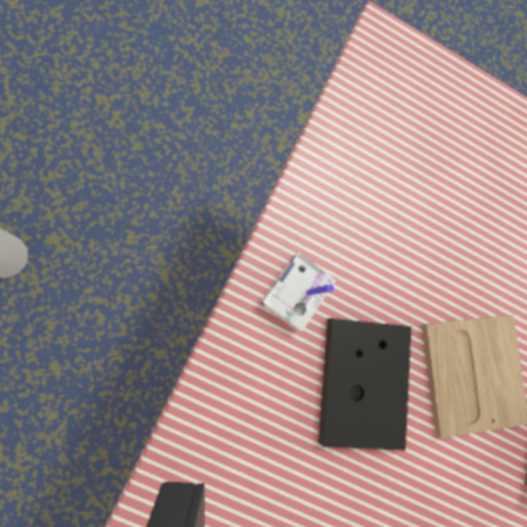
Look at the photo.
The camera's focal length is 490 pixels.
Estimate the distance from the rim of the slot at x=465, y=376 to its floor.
~0.4 cm
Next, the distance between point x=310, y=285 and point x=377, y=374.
~11.5 cm
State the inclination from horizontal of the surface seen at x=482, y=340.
~0°
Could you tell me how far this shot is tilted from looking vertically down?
~13°
